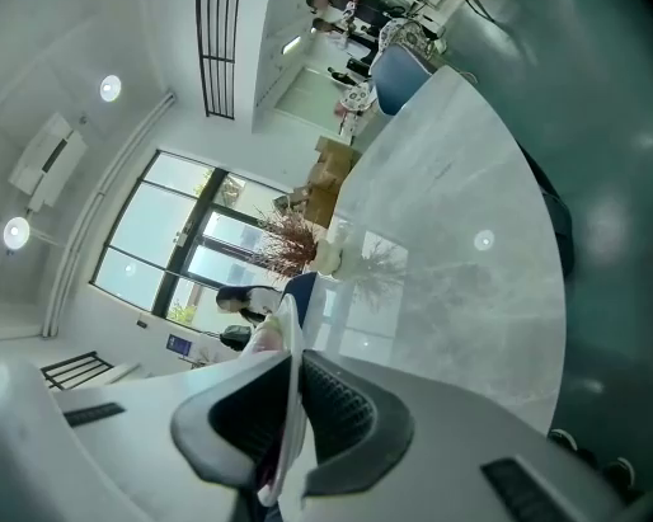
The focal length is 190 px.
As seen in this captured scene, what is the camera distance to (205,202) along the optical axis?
11.598 ft

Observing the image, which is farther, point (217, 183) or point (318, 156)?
point (318, 156)

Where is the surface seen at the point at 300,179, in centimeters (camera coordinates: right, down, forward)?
(-55.9, -183.9, 412.0)

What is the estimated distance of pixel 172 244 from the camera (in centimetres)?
316.9

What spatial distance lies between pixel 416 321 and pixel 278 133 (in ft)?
16.813

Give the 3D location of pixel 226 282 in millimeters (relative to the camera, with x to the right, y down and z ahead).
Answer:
(-1979, 438, 3509)

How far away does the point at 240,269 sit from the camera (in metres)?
3.650

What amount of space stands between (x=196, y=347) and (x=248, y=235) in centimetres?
245.3

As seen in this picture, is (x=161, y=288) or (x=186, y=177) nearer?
(x=161, y=288)

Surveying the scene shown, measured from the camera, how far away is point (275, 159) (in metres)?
3.972

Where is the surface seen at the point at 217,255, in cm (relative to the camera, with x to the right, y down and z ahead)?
(-219.0, -10.4, 351.9)

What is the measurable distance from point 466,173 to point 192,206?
178.80 inches

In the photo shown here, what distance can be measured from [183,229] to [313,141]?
368.0cm

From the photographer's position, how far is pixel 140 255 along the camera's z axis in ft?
9.413

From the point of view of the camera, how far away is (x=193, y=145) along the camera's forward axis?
3.346m

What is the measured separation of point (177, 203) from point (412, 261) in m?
4.649

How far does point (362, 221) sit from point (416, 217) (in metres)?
0.216

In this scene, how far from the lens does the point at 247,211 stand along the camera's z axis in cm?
391.0

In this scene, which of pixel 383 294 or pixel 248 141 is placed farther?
pixel 248 141

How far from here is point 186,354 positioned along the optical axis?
2.749 m

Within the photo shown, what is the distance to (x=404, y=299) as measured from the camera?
0.292 meters
